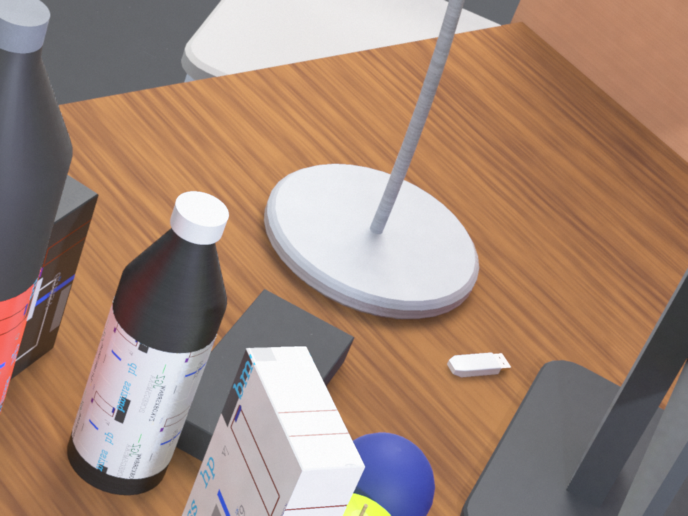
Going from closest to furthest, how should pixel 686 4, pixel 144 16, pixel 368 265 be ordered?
pixel 368 265 < pixel 686 4 < pixel 144 16

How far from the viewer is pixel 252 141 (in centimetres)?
141.4

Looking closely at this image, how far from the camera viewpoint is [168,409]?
1038mm

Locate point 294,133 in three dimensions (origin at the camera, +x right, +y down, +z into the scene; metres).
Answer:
(-0.040, -0.101, 1.442)

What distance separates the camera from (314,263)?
128.6 centimetres

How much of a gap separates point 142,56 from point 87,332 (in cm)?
185.7

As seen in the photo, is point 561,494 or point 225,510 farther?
point 561,494

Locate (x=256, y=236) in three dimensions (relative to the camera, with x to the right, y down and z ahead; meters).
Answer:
(-0.064, -0.016, 1.320)

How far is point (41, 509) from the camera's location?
1047 millimetres

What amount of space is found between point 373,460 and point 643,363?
0.610 feet

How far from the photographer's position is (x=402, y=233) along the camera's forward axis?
135.0cm

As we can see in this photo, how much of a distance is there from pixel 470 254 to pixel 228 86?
10.22 inches

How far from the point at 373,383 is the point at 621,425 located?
179mm

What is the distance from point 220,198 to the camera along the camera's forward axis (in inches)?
52.80

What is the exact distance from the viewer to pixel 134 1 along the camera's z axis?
10.224ft

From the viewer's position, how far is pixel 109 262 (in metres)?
1.242

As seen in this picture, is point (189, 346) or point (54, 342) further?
point (54, 342)
